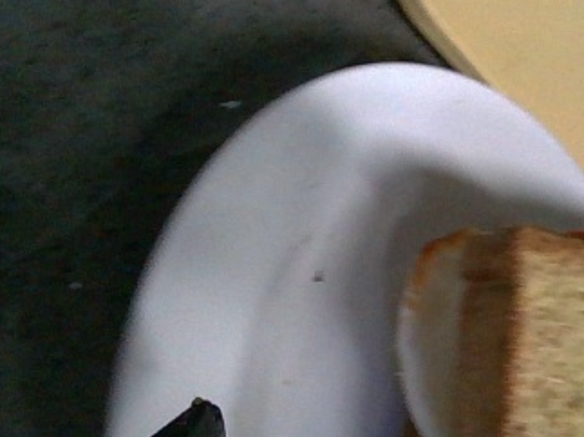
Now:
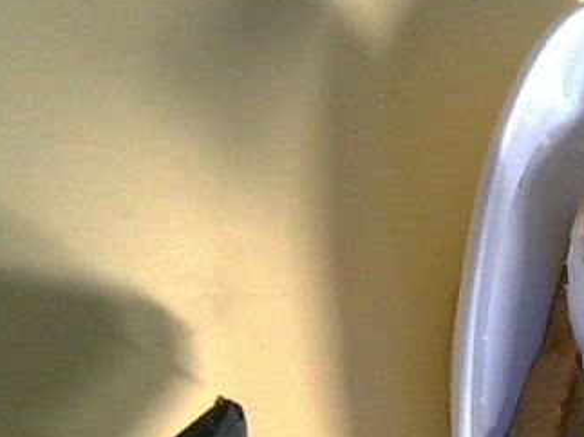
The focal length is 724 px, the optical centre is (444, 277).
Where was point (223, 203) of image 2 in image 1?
[518, 16]
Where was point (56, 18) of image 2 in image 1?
out of view
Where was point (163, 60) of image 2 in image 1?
out of view
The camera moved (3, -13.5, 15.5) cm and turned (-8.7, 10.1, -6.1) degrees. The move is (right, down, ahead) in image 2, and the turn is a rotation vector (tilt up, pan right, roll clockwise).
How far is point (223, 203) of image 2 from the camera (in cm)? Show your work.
Match in image 1: (518, 16)
Lens distortion: small
With the camera's turn undone = (518, 16) rotated by (8.7, -10.1, 6.1) degrees = (426, -111)
Shift in y = -111 - 203 = -314 px
Pixels from centre = -111 - 277 = -388 px
Depth = (focal length * move down - pixels from centre * move ahead) / shift = (724 * (-13.5) - (-388) * 15.5) / (-314) = (-9774 - (-6014)) / (-314) = -3760 / (-314) = 12.0 cm
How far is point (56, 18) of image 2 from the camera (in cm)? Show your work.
Match in image 1: out of view, so can't triangulate
Estimated depth ~ 9.4 cm
